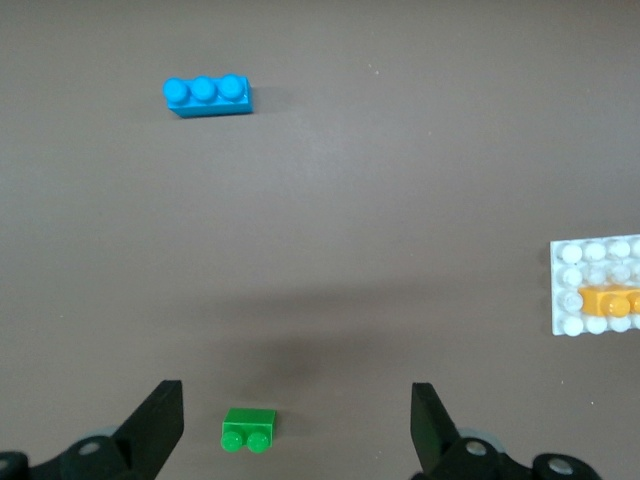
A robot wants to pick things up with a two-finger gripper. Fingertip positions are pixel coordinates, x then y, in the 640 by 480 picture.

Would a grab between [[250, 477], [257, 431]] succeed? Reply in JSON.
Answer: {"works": false, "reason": "finger_hits_object"}

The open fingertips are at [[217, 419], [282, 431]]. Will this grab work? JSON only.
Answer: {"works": true}

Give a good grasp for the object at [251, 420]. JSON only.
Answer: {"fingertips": [[219, 407], [275, 445]]}

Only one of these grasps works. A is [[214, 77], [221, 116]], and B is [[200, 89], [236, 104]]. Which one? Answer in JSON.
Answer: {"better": "A", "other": "too_narrow"}

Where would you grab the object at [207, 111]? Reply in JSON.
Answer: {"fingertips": [[196, 67], [234, 128]]}

